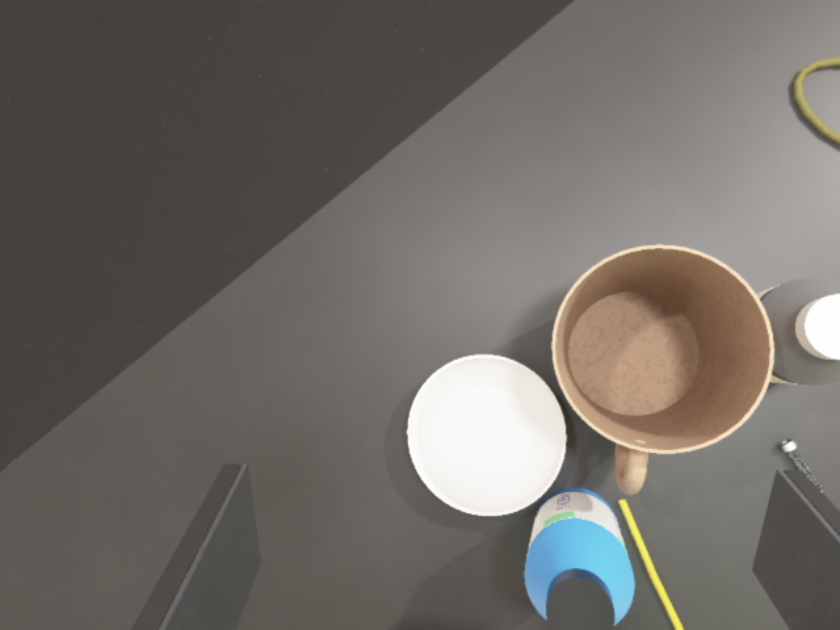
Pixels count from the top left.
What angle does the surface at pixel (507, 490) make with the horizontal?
Approximately 39°
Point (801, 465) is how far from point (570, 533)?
Approximately 7 inches
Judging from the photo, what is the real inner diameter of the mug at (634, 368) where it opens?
Approximately 4 inches
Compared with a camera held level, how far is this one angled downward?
Approximately 75°
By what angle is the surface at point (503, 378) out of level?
Approximately 34°
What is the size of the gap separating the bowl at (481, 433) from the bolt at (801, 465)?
Approximately 5 inches
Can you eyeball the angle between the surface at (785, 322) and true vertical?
Approximately 33°
